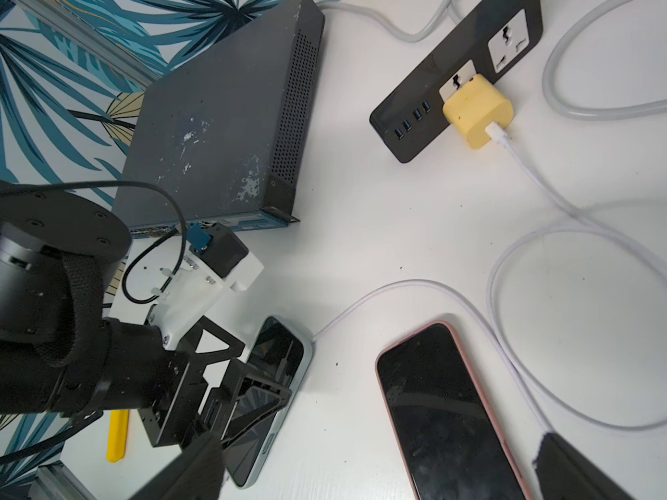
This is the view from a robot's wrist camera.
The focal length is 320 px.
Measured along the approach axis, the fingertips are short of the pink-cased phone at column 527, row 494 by 0.06 meters.
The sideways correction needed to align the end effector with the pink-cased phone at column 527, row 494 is 0.09 meters to the right.
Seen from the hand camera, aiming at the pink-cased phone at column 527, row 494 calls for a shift down.
